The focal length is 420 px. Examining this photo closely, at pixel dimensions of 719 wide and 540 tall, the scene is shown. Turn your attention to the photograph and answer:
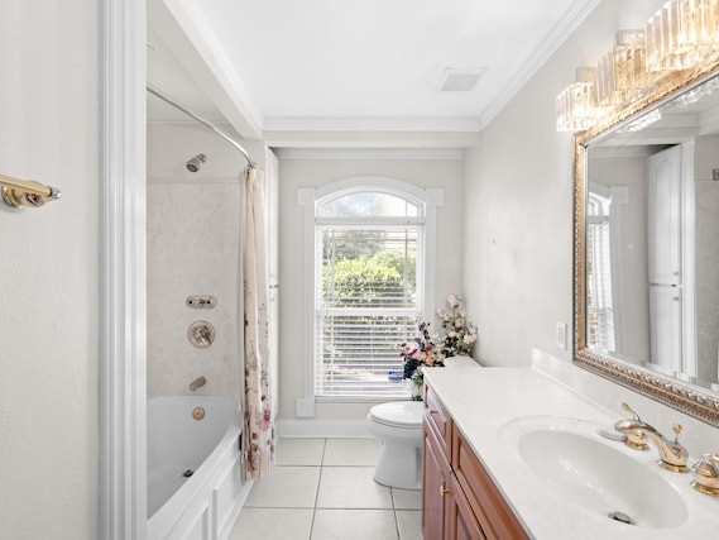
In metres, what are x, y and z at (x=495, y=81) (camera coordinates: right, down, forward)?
(0.76, -1.05, 2.38)

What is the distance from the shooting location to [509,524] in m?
0.96

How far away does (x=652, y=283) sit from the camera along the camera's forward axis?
127 centimetres

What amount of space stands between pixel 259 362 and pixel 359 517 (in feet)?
3.37

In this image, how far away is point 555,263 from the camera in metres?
1.87

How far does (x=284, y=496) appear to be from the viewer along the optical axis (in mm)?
2552

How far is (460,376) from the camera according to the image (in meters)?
1.89

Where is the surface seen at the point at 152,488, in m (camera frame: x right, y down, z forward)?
(-1.30, 1.37, 2.65)

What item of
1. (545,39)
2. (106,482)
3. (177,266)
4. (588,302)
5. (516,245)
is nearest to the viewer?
(106,482)

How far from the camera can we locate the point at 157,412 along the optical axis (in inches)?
113

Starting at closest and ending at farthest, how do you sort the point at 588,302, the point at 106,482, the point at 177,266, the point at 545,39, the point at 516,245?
1. the point at 106,482
2. the point at 588,302
3. the point at 545,39
4. the point at 516,245
5. the point at 177,266

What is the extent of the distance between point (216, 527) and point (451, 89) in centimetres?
264

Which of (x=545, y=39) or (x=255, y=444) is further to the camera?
(x=255, y=444)

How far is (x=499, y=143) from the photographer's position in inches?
102

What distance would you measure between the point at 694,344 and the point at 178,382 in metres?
2.86

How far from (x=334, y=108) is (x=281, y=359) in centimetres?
194

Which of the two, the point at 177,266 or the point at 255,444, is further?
the point at 177,266

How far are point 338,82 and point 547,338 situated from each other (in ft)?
5.72

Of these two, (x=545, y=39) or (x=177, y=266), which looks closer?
(x=545, y=39)

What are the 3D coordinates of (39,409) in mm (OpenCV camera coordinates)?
(-623, 270, 820)

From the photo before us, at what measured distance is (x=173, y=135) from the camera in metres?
2.91

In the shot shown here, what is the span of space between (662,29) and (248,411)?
8.08 ft

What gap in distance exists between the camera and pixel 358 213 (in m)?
3.48
